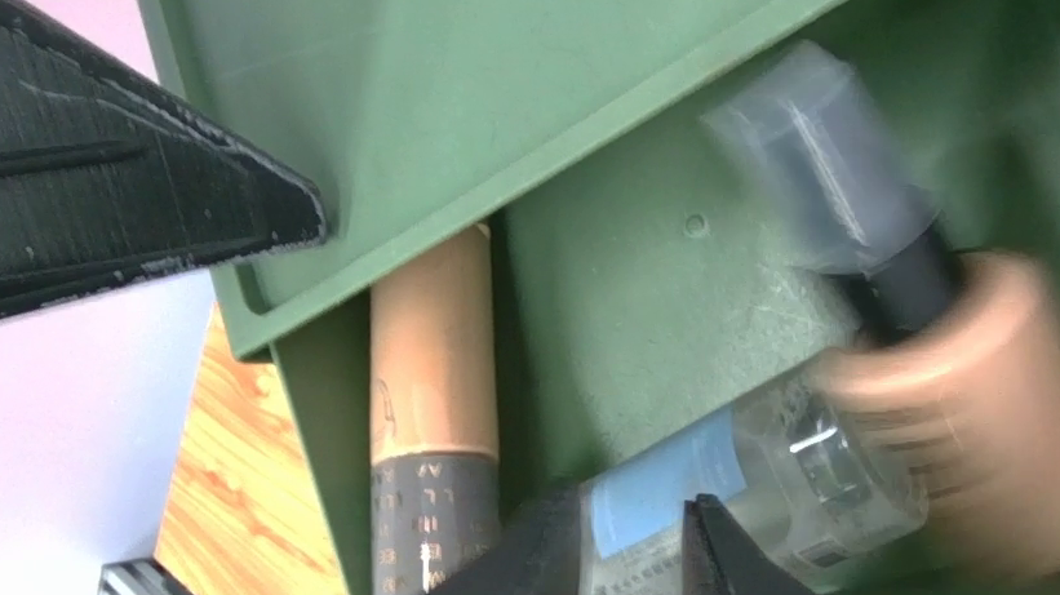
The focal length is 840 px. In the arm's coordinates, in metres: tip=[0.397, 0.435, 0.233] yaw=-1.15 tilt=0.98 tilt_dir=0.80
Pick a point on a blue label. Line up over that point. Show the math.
Blue label: at (686, 469)
Spot straight below the gripper: (892, 453)
Gap right in the picture ~ -0.003 m
Gap up in the picture ~ 0.006 m
Picture right, in the arm's axes = (cos(yaw), sin(yaw)) = (cos(-1.15), sin(-1.15)) = (0.408, -0.913)
Picture up, in the arm's axes = (-sin(yaw), cos(yaw)) = (0.913, 0.408)
Move = gap right * picture right + gap up * picture up = -0.003 * (0.408, -0.913) + 0.006 * (0.913, 0.408) = (0.004, 0.005) m
New position = tip + move = (0.397, 0.435) + (0.004, 0.005) = (0.401, 0.440) m
Distance to move = sqrt(0.004**2 + 0.005**2) = 0.006 m
Already lined up (within 0.02 m)? 0.006 < 0.02, so yes
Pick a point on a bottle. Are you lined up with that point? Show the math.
Bottle: at (824, 501)
Spot straight below the gripper: (892, 453)
Gap right in the picture ~ 0.026 m, ignoring height (the point only appears left of the landing spot because of the viewpoint)
Gap up in the picture ~ -0.001 m
Picture right, in the arm's axes = (cos(yaw), sin(yaw)) = (cos(-1.15), sin(-1.15)) = (0.408, -0.913)
Picture up, in the arm's axes = (-sin(yaw), cos(yaw)) = (0.913, 0.408)
Move = gap right * picture right + gap up * picture up = 0.026 * (0.408, -0.913) + (-0.001) * (0.913, 0.408) = (0.010, -0.024) m
New position = tip + move = (0.397, 0.435) + (0.010, -0.024) = (0.407, 0.411) m
Distance to move = sqrt(0.010**2 + (-0.024)**2) = 0.026 m
Lined up (within 0.02 m)? 0.026 >= 0.02, so no
